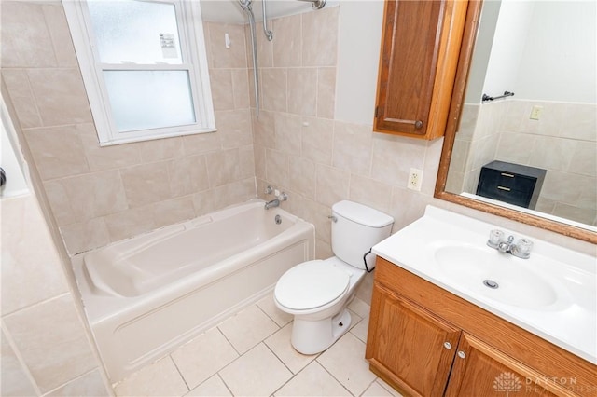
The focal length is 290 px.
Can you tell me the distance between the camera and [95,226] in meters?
1.98

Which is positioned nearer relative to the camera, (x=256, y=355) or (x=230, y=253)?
(x=256, y=355)

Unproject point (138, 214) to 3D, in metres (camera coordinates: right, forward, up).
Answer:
(-1.17, 2.14, -0.12)

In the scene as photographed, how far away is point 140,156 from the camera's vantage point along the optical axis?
2047 millimetres

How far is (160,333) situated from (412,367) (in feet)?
4.48

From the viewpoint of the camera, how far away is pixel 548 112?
4.00ft

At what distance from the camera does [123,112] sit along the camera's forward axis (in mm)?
1971

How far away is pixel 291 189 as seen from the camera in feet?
7.75

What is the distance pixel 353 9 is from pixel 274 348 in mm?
1968

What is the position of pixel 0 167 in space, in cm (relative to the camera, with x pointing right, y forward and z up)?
(-87, 85, 9)

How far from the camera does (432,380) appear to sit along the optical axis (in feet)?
4.10

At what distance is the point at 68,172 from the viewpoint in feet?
5.90

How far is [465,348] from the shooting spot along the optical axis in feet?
3.59

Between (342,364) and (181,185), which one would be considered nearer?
(342,364)

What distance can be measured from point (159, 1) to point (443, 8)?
5.83 feet

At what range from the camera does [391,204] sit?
1.69 m

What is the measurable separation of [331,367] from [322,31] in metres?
1.94

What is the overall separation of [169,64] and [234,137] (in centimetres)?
70

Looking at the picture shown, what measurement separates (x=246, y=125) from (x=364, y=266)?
60.8 inches

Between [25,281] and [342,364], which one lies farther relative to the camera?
[342,364]

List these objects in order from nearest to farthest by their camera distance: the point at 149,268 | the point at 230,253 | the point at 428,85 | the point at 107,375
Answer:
1. the point at 428,85
2. the point at 107,375
3. the point at 149,268
4. the point at 230,253

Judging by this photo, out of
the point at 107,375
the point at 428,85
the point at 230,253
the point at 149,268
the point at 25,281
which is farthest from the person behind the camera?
the point at 230,253

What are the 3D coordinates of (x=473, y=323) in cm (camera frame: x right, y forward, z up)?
(63, 105, -45)
